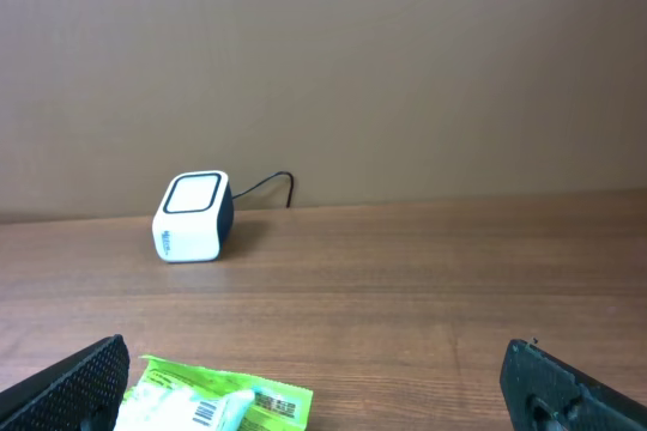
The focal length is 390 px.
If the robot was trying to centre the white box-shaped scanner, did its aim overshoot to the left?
No
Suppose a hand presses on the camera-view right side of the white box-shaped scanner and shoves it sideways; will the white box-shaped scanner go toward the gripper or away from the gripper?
Away from the gripper
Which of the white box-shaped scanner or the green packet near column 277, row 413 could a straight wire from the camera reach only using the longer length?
The white box-shaped scanner
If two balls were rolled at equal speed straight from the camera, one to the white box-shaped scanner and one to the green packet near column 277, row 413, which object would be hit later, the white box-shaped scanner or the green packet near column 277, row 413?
The white box-shaped scanner
